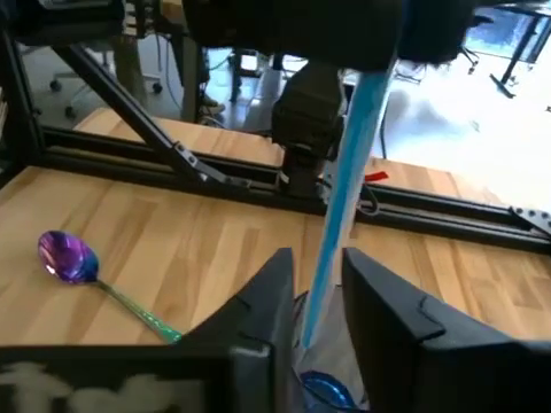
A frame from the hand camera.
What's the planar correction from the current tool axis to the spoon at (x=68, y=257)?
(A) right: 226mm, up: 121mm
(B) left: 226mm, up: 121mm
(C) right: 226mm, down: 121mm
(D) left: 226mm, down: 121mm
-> D
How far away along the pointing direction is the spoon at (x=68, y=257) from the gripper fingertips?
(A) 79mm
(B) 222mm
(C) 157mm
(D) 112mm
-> B
